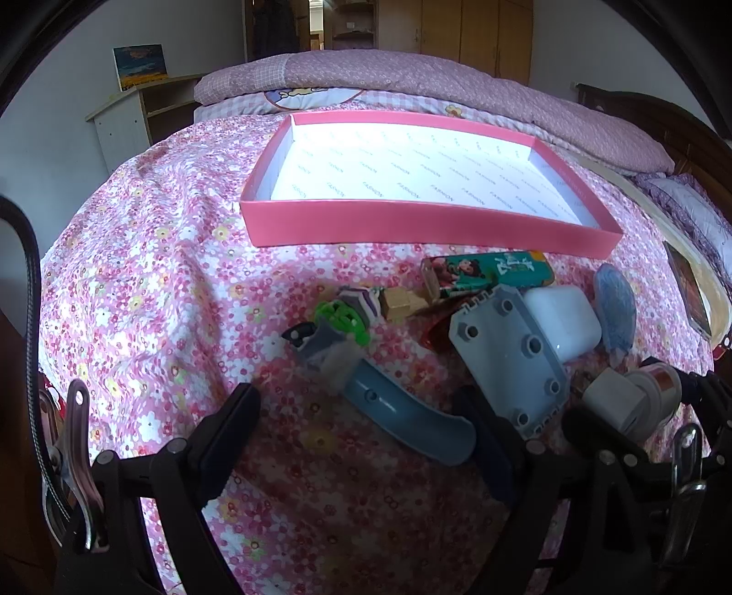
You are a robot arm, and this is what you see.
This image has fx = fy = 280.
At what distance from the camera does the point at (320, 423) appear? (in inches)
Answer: 4.2 inches
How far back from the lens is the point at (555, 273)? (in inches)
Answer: 6.1 inches
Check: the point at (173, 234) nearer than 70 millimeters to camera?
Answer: Nope
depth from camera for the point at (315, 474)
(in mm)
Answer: 94 millimeters
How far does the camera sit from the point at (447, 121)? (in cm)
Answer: 23.0 centimeters
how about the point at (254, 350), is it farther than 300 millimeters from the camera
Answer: Nope
